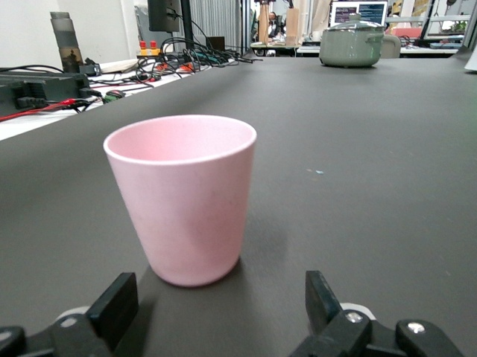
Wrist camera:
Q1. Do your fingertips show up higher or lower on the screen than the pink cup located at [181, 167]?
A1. In the image, the fingertips appear lower than the pink cup located at [181, 167].

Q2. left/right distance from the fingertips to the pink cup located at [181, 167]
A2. About 0.014 m to the left, I think.

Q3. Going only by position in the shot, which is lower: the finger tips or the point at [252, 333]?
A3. The point at [252, 333] is lower in the shot.

